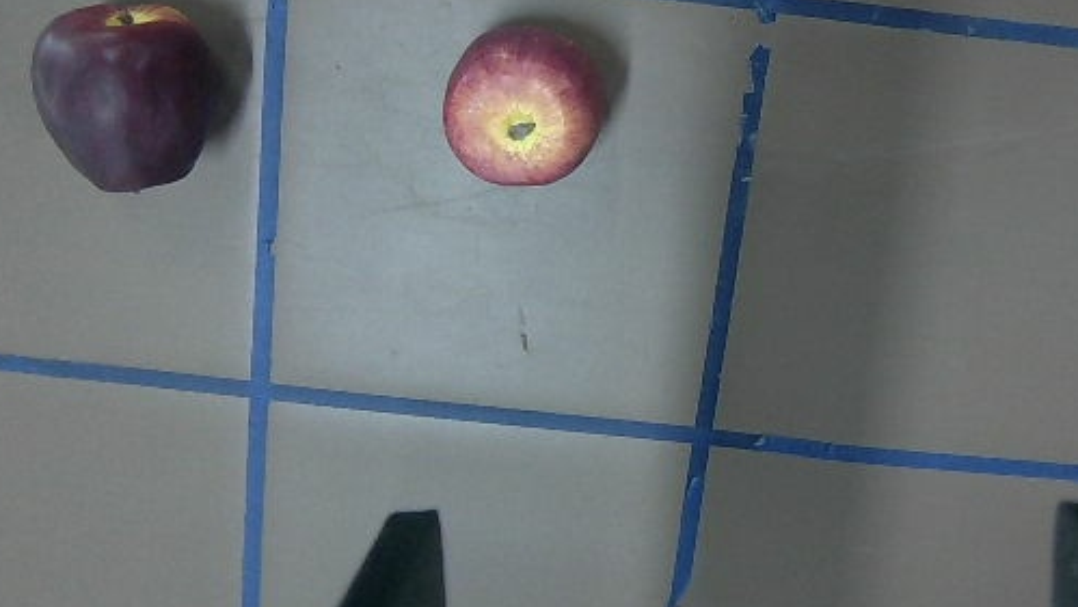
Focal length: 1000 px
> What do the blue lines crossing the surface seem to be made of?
Adhesive tape
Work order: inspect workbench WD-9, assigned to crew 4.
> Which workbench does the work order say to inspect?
WD-9
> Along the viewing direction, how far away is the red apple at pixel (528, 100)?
approximately 44.2 centimetres
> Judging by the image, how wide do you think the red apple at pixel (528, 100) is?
approximately 7.0 centimetres
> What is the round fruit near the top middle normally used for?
It is normally eaten as a snack or used in cooking and baking.
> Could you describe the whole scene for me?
Two reddish apples sit on a plain grayish surface that is divided into sections by blue lines. One is in the upper left and the other is near the top middle. Dark gripper tips poke in along the bottom and at the lower right edge, and the right side is in shadow.
